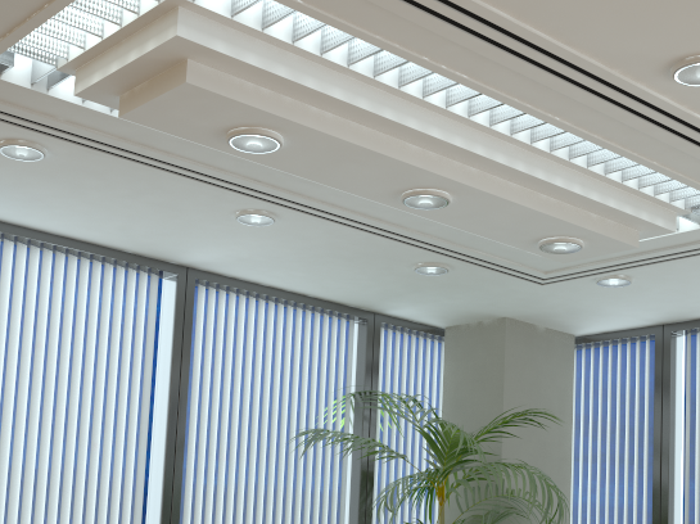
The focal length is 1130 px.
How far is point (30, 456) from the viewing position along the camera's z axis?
637 centimetres

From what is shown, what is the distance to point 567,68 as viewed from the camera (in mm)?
4200

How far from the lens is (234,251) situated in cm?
680

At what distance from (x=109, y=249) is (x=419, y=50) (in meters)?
3.26

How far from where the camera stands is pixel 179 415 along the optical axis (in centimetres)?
696

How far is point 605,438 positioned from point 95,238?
4142 mm

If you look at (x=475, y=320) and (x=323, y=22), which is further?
(x=475, y=320)

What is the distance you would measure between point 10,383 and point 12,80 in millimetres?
2390

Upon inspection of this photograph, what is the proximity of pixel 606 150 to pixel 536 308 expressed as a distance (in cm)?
287

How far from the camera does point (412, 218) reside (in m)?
6.03

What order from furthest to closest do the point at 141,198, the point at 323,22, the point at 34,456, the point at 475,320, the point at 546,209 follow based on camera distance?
the point at 475,320, the point at 34,456, the point at 141,198, the point at 546,209, the point at 323,22

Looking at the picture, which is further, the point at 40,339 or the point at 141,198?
the point at 40,339

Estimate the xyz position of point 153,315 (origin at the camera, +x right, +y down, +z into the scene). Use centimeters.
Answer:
(-123, 34, 710)

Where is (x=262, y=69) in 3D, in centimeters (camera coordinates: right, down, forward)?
(-31, -66, 411)

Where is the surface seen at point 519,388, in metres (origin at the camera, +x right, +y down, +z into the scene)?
(1.22, 0.91, 8.16)

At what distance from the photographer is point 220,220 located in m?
6.21

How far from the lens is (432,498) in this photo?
7.94m

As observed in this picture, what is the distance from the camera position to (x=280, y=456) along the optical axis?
24.8ft

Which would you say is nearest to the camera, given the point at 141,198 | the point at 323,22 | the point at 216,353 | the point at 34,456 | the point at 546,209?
the point at 323,22

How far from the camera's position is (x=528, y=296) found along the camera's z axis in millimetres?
7542

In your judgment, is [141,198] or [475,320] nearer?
[141,198]

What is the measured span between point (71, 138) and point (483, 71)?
6.20 ft

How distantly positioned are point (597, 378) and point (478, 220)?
3.69 metres
